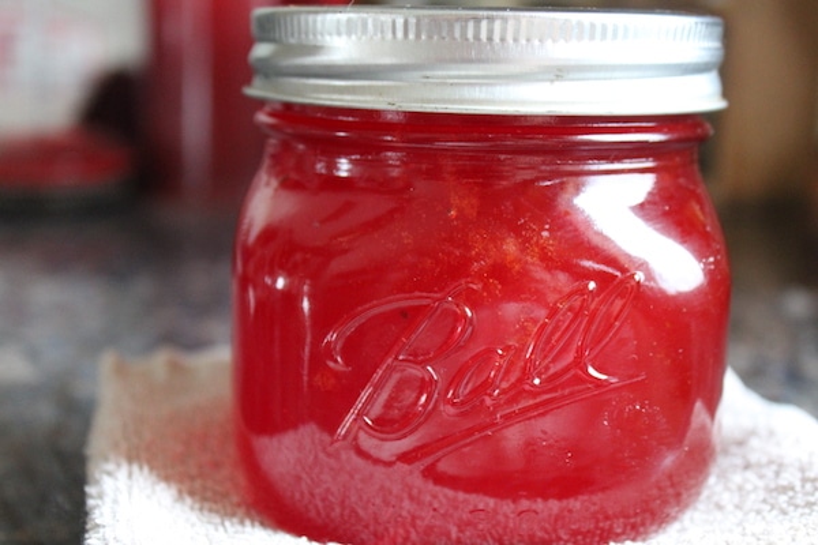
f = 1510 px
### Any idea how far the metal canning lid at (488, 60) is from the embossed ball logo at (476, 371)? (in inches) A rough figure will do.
2 inches

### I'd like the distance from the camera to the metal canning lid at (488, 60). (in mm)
279 millimetres

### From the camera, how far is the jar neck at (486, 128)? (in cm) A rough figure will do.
28 centimetres

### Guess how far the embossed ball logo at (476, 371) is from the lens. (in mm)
281 millimetres

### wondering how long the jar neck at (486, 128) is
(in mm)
85 millimetres

